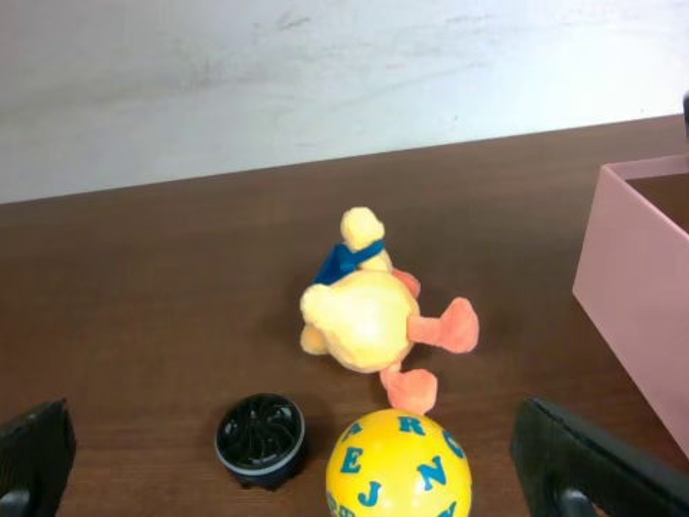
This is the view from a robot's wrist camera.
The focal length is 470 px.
Relative to the yellow lettered ball, which way, left or right in the camera view, is the gripper's sideways misalignment? Format: JSON Answer: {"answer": "left"}
Seen from the wrist camera, if the yellow lettered ball were carried over to a box held by the gripper, which way would the yellow lettered ball move, right or left? Format: JSON Answer: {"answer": "left"}
When handing tools across in bottom-to-top image order, which of the yellow lettered ball or the yellow plush duck passes over first? Format: JSON Answer: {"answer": "the yellow lettered ball"}
